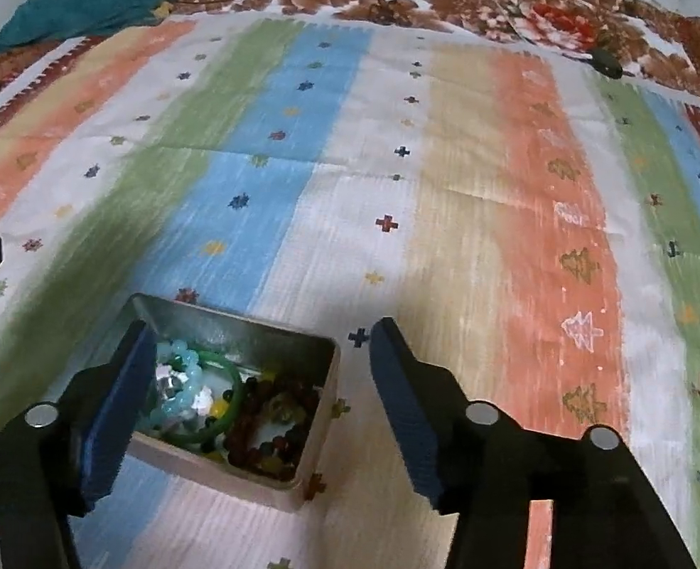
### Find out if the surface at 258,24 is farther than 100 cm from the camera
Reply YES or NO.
NO

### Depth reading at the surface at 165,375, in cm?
28.6 cm

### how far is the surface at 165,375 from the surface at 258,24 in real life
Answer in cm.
64.7 cm

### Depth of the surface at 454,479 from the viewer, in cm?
7.4 cm

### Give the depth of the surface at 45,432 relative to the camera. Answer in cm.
6.4 cm

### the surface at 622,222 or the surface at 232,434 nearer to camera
the surface at 232,434

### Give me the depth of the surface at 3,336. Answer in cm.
28.8 cm

